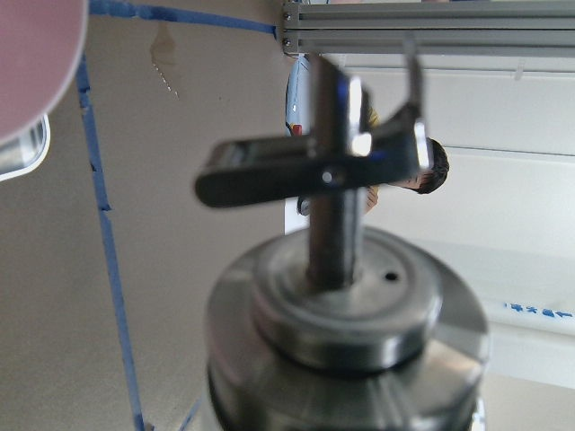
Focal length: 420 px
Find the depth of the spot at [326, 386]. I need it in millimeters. 106 millimeters
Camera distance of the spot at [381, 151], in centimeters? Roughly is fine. 11 centimeters
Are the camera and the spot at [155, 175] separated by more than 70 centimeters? Nope
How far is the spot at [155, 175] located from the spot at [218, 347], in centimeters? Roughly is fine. 24 centimeters
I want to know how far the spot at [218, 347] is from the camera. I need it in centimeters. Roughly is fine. 12 centimeters
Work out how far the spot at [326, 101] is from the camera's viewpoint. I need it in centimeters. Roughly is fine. 11 centimeters
